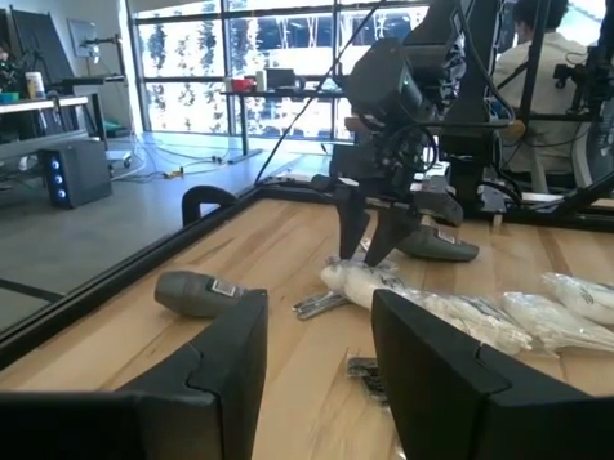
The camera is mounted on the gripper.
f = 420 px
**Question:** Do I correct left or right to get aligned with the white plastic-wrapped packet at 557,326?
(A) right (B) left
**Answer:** (A)

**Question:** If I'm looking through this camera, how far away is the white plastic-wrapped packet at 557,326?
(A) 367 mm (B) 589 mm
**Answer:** (A)

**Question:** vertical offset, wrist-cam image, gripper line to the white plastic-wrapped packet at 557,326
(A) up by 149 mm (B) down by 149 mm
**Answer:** (B)

